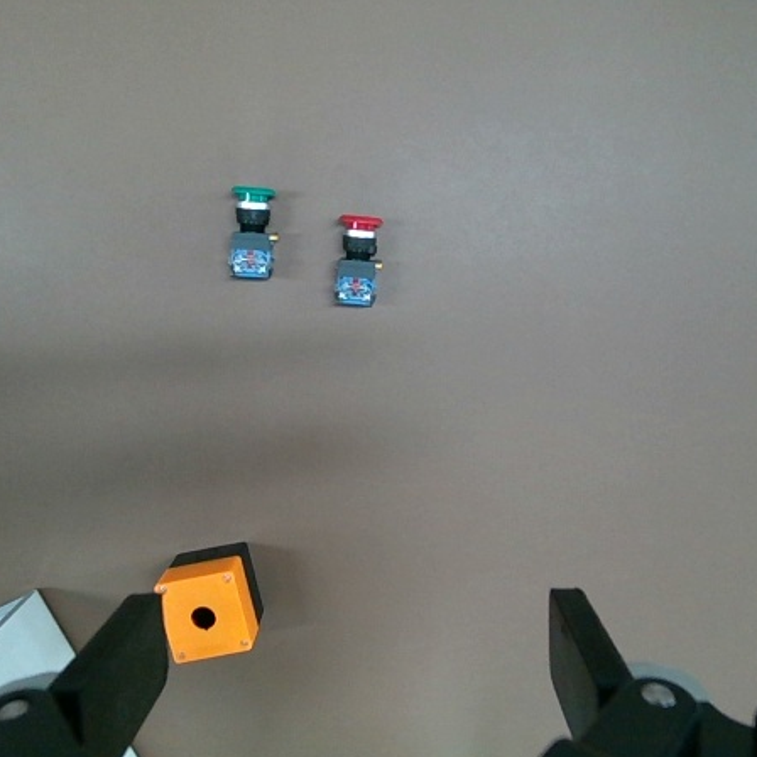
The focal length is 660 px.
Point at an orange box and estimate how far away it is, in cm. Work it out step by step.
Pixel: (208, 602)
Opposite edges: (199, 560), (219, 656)
Apparent size = sqrt((219 - 199)**2 + (656 - 560)**2) = 98 px
Physical size ~ 8.7 cm
Distance = focal length * physical size / apparent size = 660 * 8.7 / 98 = 58.6 cm
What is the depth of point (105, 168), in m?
0.578
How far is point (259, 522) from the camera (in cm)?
63.6
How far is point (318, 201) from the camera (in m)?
0.587
